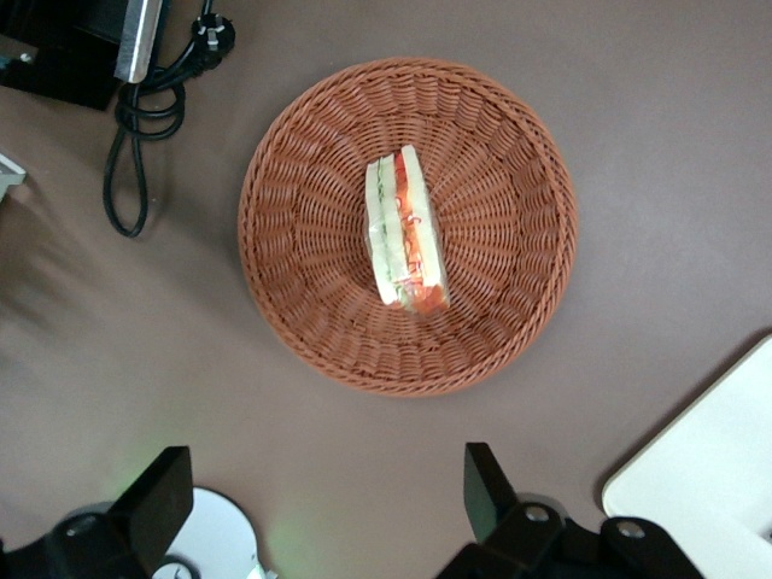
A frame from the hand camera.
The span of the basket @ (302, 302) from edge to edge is 0.29 m.
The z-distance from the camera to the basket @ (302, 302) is 0.45 m.
